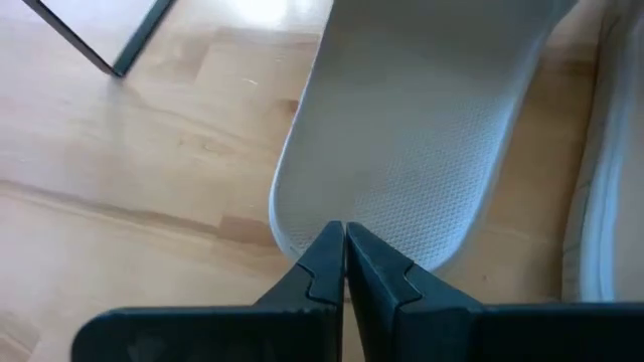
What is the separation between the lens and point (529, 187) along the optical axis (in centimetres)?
13.4

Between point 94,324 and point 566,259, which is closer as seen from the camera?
point 94,324

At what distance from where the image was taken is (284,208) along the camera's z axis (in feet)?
0.426

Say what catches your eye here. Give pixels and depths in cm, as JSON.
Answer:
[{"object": "thin black shelf leg", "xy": [139, 41], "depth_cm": 20.3}]

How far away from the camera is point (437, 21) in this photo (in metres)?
0.150

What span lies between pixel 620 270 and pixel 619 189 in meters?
0.034

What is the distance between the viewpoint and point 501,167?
13.9 centimetres

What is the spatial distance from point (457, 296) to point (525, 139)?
0.360ft

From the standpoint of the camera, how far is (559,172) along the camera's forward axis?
0.441 ft

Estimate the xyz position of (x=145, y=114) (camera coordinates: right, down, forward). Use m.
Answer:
(-0.098, -0.037, 0.181)

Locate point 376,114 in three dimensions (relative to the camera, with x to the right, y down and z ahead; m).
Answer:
(0.024, -0.029, 0.142)

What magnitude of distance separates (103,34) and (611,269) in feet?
0.932

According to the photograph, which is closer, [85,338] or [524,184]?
[85,338]

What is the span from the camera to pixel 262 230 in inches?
5.74

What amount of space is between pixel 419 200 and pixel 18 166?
0.216 meters

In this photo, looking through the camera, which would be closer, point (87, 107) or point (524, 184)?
point (524, 184)

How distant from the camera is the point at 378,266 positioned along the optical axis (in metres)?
0.074

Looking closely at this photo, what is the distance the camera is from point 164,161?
0.168 metres
